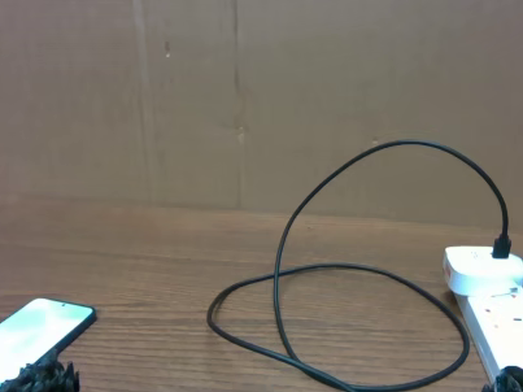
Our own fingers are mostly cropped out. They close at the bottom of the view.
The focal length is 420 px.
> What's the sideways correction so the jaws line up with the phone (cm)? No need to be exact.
left: 22
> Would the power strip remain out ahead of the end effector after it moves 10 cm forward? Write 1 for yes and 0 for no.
1
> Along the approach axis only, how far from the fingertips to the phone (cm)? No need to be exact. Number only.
24
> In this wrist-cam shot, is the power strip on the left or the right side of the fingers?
right
